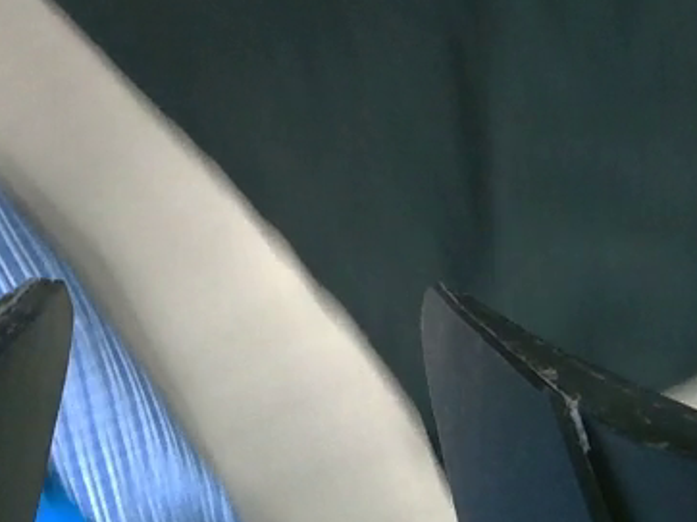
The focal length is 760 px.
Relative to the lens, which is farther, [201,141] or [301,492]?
[301,492]

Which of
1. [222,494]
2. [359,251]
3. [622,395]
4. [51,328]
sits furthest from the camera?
[222,494]

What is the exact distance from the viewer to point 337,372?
0.994 feet

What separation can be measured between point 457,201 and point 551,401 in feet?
0.582

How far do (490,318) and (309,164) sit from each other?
0.491 feet

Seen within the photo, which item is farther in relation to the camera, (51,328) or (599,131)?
(599,131)

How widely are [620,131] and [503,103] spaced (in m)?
0.038

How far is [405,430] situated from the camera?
314 mm

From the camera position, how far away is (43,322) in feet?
0.408

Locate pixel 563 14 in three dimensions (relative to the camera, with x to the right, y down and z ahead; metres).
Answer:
(0.065, -0.075, 0.233)

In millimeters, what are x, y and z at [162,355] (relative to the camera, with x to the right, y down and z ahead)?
(-76, 38, 305)

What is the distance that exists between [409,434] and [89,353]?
13.1 cm

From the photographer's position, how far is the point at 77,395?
0.882 feet

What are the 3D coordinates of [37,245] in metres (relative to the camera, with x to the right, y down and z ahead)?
(-0.116, -0.005, 0.271)

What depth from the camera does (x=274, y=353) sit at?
0.301 metres

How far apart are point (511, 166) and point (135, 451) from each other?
174mm

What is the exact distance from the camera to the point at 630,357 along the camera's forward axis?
28.9 cm

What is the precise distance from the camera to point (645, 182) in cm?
25.7

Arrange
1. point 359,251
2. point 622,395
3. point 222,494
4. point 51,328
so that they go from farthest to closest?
point 222,494, point 359,251, point 51,328, point 622,395

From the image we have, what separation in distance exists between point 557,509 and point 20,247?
22.8 cm

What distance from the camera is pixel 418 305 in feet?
0.936

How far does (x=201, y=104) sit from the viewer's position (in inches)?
9.96

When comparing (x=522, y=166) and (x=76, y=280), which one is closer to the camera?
(x=522, y=166)
